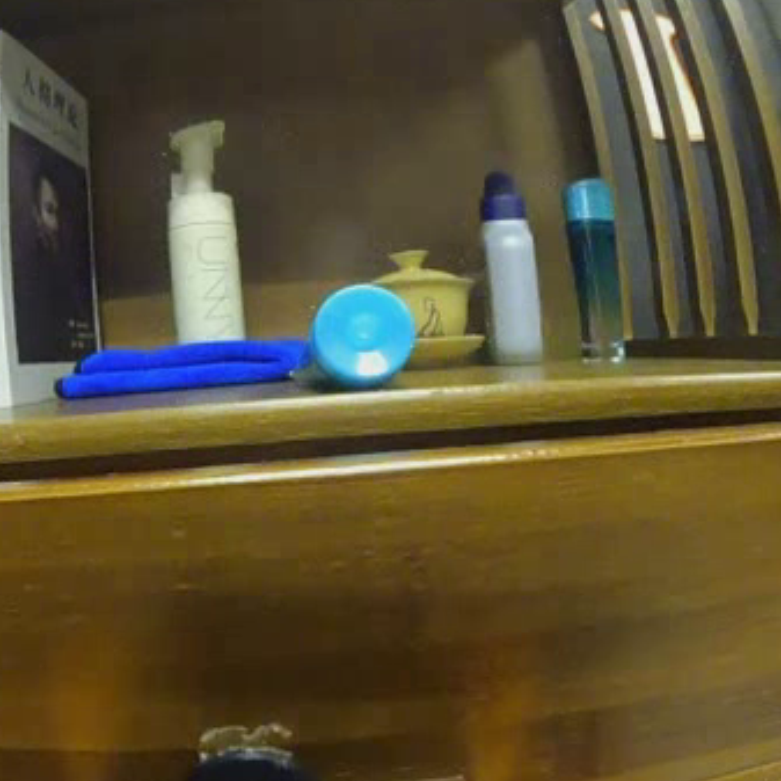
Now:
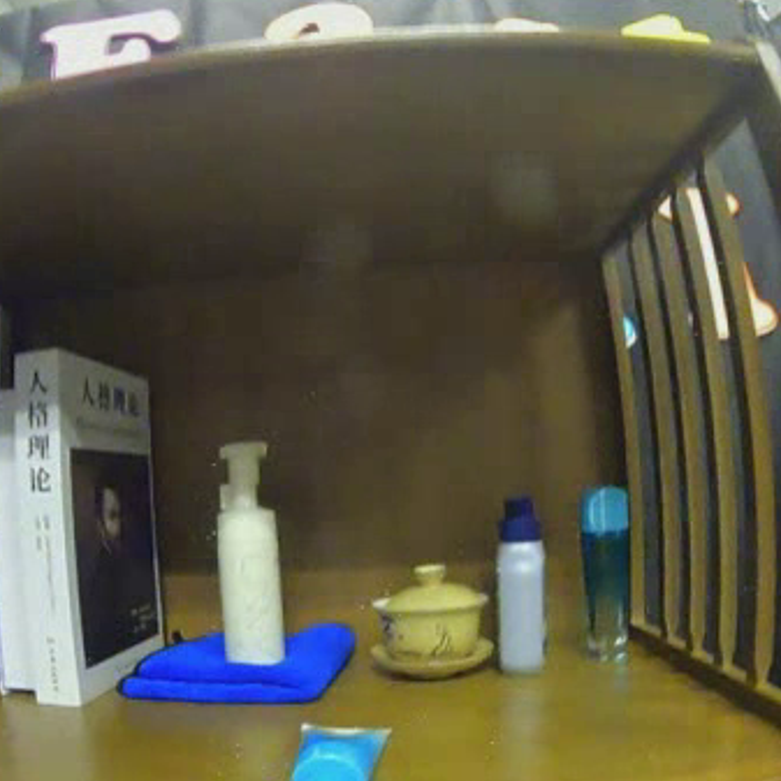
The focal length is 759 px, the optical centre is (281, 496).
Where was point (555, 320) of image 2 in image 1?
[517, 52]
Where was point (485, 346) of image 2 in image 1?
[450, 72]
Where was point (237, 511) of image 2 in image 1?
[190, 194]
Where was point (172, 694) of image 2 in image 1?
[118, 385]
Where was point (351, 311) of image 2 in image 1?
[305, 36]
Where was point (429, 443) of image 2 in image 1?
[396, 162]
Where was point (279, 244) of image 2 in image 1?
out of view
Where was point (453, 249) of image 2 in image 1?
out of view
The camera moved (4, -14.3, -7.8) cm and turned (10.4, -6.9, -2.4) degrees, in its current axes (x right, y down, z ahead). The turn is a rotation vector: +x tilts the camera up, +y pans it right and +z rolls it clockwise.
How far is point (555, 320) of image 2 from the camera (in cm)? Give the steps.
Same point in image 1: (517, 52)
Lens distortion: too large to triangulate
Depth by eye ≈ 63.6 cm
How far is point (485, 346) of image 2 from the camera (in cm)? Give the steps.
Same point in image 1: (450, 72)
Lens distortion: too large to triangulate
Depth by eye ≈ 64.4 cm
